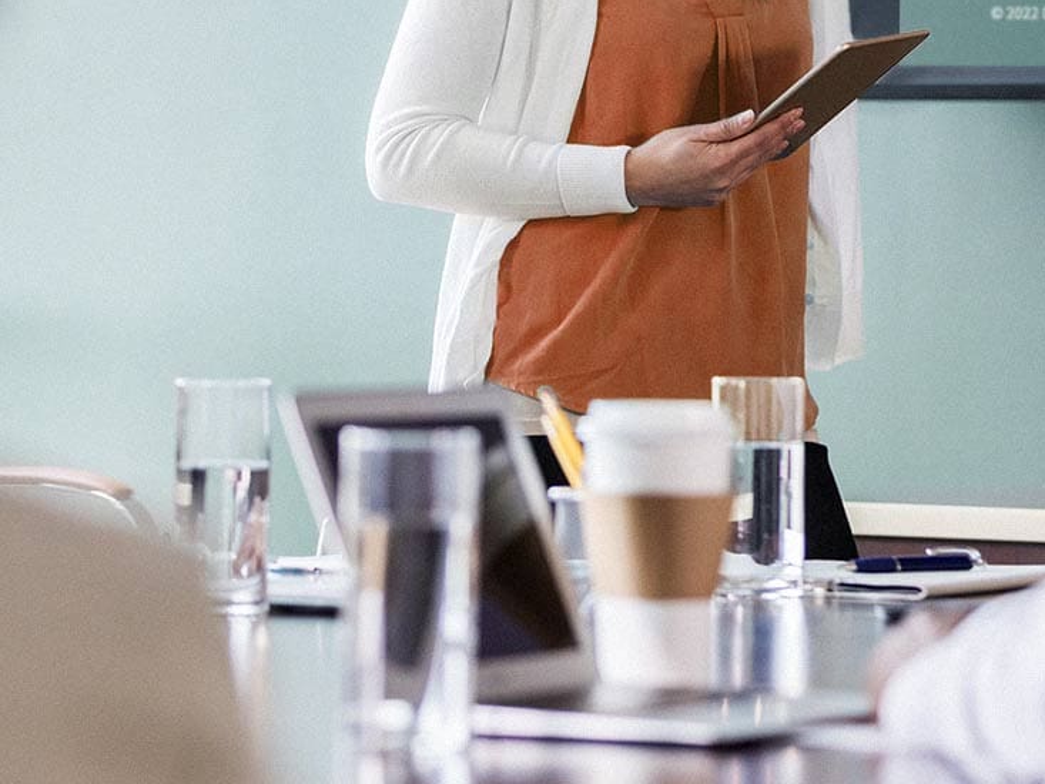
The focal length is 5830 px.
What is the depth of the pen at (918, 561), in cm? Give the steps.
Edges: (854, 564), (982, 559)
True size across the view ≈ 9.0 cm
Size in pixels = sqrt((982 - 854)^2 + (564 - 559)^2) = 128 px
Depth = focal length * true size / size in pixels = 5830 * 9.0 / 128 = 409.9 cm
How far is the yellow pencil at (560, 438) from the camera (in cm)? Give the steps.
Edges: (540, 388), (582, 486)
True size across the view ≈ 6.9 cm
Size in pixels = sqrt((582 - 540)^2 + (486 - 388)^2) = 107 px
Depth = focal length * true size / size in pixels = 5830 * 6.9 / 107 = 376.0 cm
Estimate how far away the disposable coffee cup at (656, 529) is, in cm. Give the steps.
Edges: (656, 400), (656, 690)
True size across the view ≈ 17.0 cm
Size in pixels = 690 - 400 = 290 px
Depth = focal length * true size / size in pixels = 5830 * 17.0 / 290 = 341.8 cm
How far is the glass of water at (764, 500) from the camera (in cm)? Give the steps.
Edges: (759, 377), (757, 594)
True size across the view ≈ 14.9 cm
Size in pixels = sqrt((759 - 757)^2 + (594 - 377)^2) = 217 px
Depth = focal length * true size / size in pixels = 5830 * 14.9 / 217 = 400.3 cm
